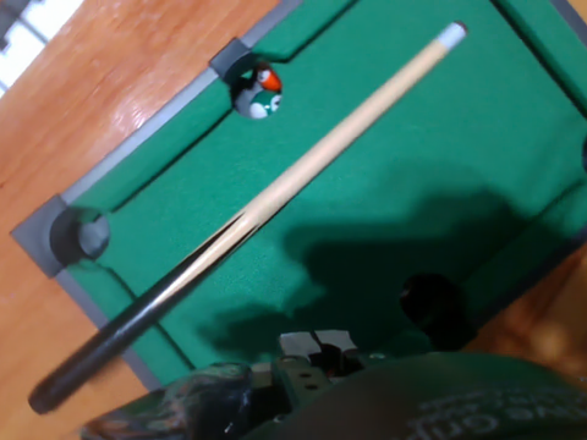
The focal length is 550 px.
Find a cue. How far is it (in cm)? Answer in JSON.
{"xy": [113, 340], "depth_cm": 33.3}
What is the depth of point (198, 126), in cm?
33.9
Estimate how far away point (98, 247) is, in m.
0.383
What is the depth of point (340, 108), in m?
0.352
